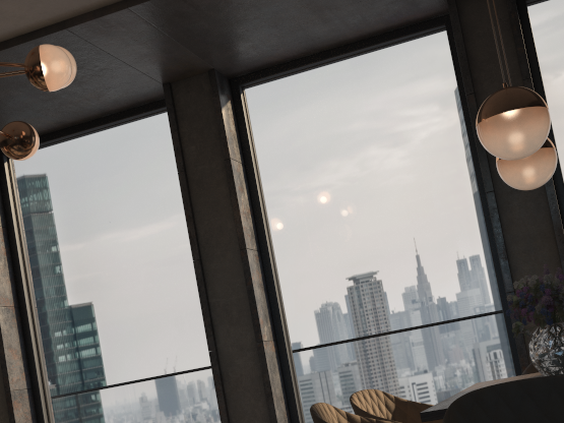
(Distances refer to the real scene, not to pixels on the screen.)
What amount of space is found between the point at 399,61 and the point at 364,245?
1198mm

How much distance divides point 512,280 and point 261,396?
1714mm

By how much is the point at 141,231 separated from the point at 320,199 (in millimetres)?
1320

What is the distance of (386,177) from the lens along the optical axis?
19.1 feet

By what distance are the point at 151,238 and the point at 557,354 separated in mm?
3729

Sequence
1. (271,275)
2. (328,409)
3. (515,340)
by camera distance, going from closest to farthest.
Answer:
(328,409), (515,340), (271,275)

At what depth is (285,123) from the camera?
608cm

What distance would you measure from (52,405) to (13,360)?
43 centimetres

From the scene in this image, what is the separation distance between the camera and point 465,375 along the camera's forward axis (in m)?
5.49

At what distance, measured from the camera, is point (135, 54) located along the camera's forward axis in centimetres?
551

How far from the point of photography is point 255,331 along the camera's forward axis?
5.66 meters

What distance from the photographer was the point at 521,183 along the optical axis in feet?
11.8

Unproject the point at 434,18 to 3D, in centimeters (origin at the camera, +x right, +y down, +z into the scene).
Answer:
(96, -120, 580)

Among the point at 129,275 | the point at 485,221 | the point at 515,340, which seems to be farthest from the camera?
the point at 129,275

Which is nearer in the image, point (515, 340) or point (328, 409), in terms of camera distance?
point (328, 409)

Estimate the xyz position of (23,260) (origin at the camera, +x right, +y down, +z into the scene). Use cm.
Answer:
(-190, 37, 662)

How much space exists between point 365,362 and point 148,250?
1729mm

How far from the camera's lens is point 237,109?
6.16 m

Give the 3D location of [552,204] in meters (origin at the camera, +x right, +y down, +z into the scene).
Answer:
(1.55, -0.03, 5.17)

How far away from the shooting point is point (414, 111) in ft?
19.1

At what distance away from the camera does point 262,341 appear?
5654 mm

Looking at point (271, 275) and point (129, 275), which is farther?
point (129, 275)

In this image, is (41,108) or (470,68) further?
(41,108)
